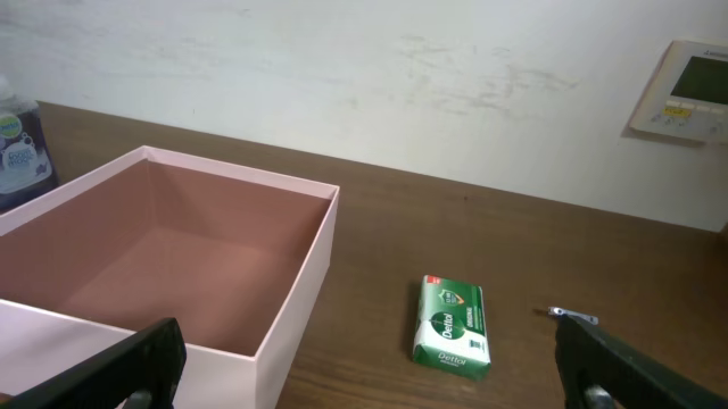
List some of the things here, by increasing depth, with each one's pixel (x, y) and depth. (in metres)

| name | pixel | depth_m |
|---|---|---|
| green Dettol soap box | [451, 335] | 0.290 |
| pink open box | [239, 255] | 0.373 |
| dark blue soap bottle | [27, 173] | 0.387 |
| white wall thermostat | [687, 97] | 0.513 |

